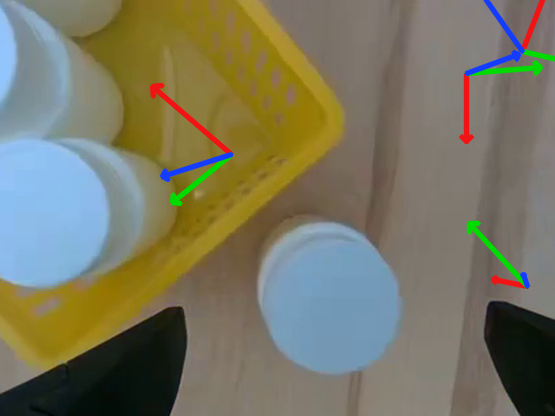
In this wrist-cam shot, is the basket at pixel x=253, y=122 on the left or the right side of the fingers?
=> left
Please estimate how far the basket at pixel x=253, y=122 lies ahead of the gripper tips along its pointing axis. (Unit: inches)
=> around 3.5in
